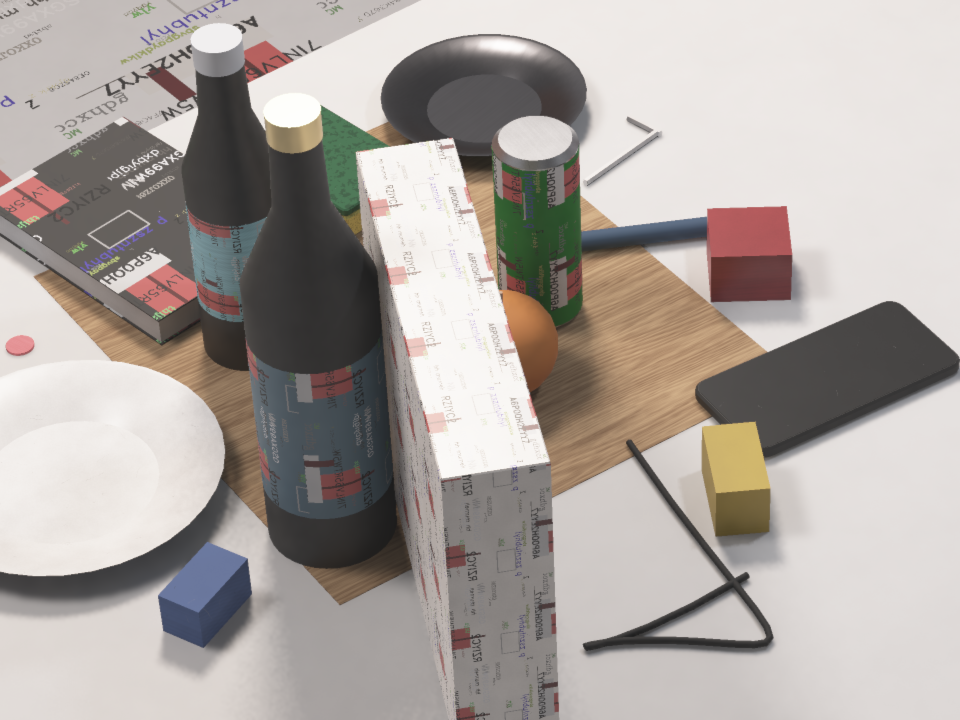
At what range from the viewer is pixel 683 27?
7.194 feet

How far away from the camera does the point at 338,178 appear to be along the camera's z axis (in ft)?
6.672

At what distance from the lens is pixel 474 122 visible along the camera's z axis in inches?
83.05

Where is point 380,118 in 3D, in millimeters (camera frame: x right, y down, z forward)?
(-68, -166, 2125)

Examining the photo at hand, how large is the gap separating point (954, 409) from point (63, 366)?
546mm

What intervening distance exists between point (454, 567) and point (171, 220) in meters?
0.512

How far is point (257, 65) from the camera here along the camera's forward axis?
337.3 centimetres

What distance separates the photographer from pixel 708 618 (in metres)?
1.755

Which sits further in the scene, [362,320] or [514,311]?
[514,311]

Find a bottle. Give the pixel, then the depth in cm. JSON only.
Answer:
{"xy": [316, 359], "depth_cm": 169.1}

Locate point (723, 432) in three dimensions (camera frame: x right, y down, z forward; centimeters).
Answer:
(14.3, 4.3, 182.0)

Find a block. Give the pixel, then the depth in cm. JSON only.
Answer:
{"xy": [205, 594], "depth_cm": 174.4}

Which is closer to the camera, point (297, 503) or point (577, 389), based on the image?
point (297, 503)

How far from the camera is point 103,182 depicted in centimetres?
204.8

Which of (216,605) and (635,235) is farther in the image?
(635,235)

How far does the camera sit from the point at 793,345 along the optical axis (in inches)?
75.42

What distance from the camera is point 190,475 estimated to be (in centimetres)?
184.2

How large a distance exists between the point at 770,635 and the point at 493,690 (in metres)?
0.181

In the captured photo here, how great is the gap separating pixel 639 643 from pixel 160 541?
0.933 ft
